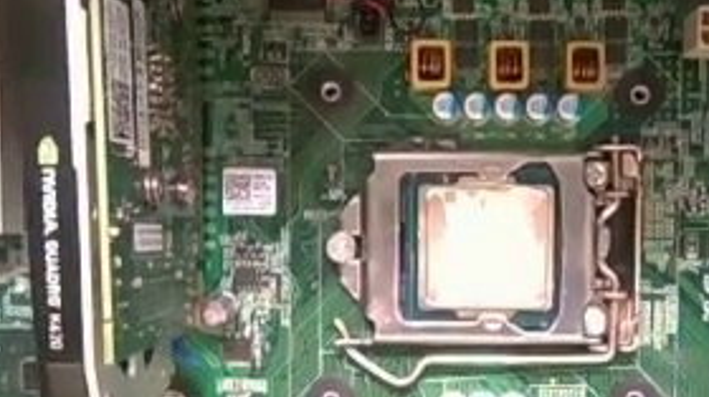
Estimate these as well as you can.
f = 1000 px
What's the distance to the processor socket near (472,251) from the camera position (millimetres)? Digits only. 240
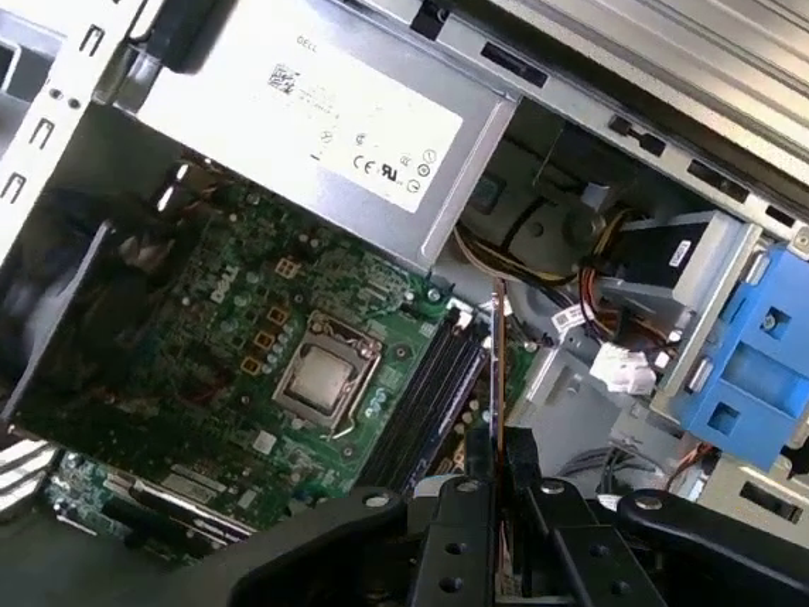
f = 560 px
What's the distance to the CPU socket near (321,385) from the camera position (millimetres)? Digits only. 361
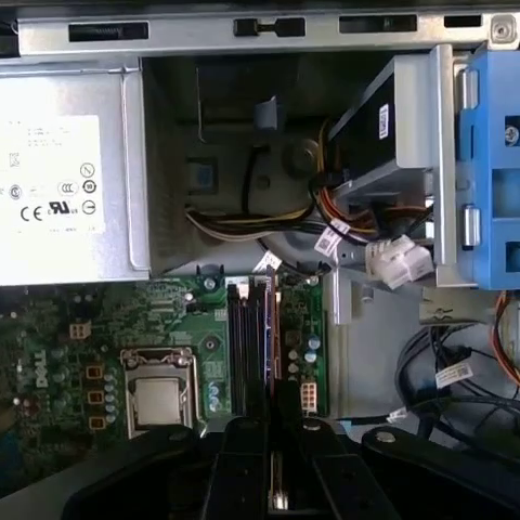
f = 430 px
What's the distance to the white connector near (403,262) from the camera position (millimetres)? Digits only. 182
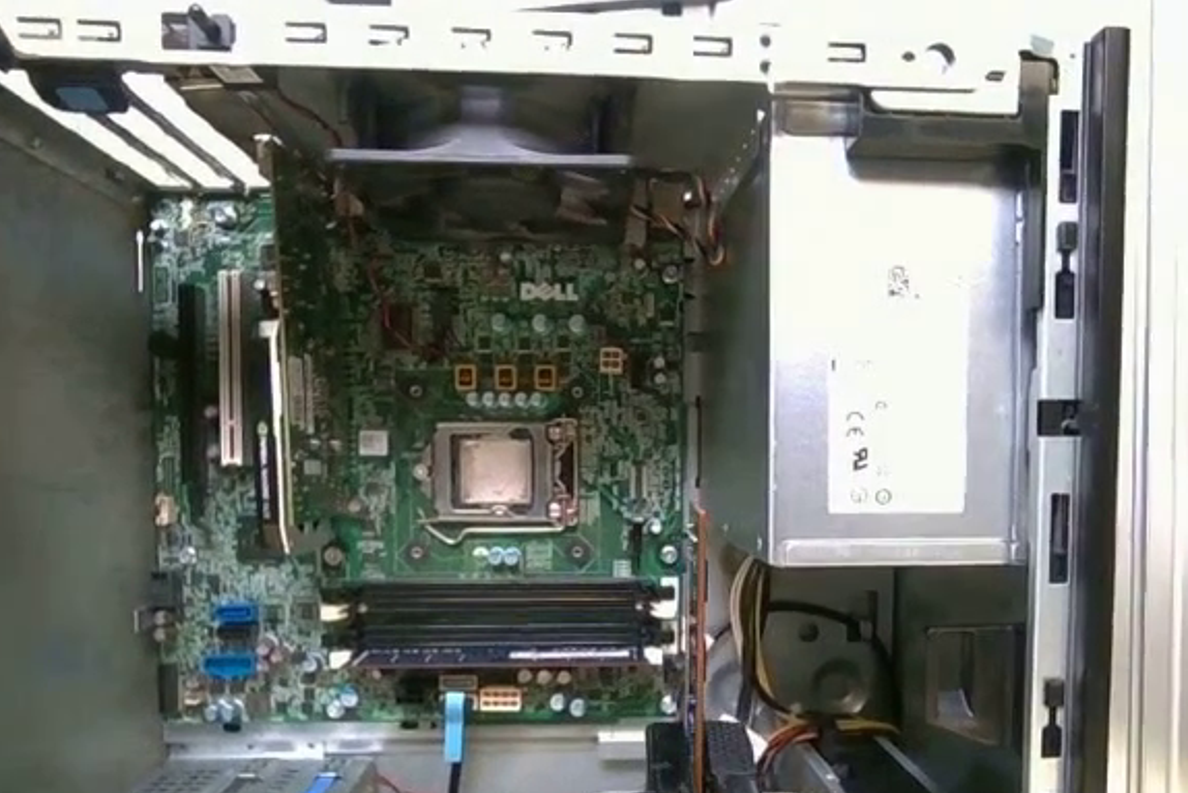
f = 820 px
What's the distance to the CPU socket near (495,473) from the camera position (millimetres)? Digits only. 379
